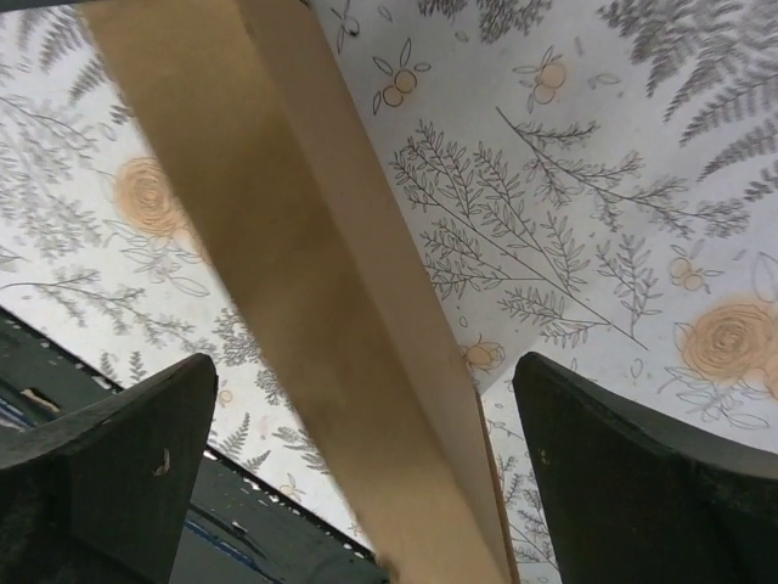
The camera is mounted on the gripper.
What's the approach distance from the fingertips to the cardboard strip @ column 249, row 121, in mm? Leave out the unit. 16
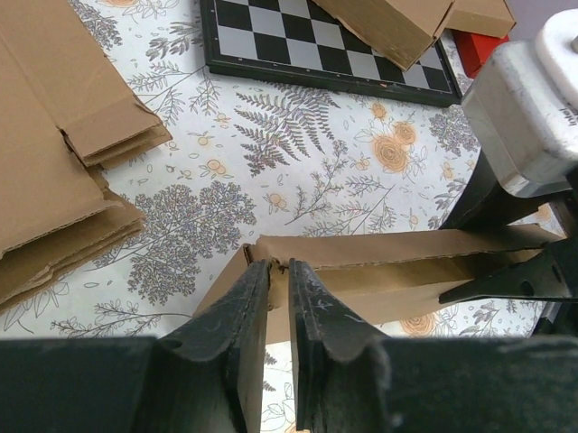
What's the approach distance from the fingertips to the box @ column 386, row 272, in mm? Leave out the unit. 22
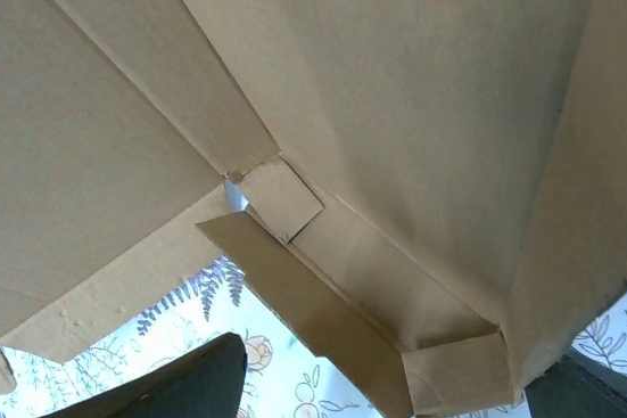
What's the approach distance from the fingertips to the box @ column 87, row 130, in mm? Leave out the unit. 59
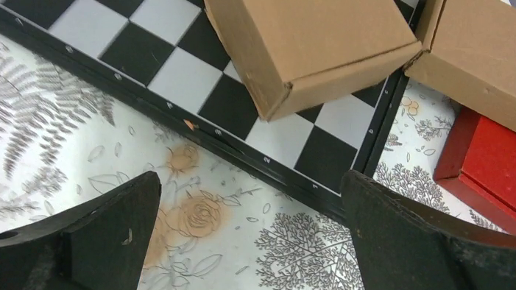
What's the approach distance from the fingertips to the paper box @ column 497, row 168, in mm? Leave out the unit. 50
